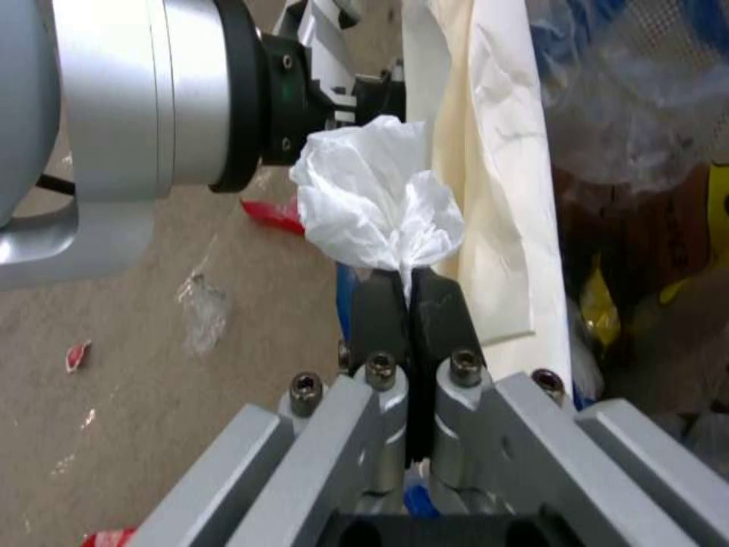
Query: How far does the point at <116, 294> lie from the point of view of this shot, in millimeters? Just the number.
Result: 753
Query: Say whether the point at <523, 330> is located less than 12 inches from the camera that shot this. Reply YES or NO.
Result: YES
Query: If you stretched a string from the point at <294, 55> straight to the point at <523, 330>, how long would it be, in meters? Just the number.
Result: 0.134
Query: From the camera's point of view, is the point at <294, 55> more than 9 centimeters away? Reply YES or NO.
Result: YES
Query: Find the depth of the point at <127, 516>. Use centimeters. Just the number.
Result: 56.5
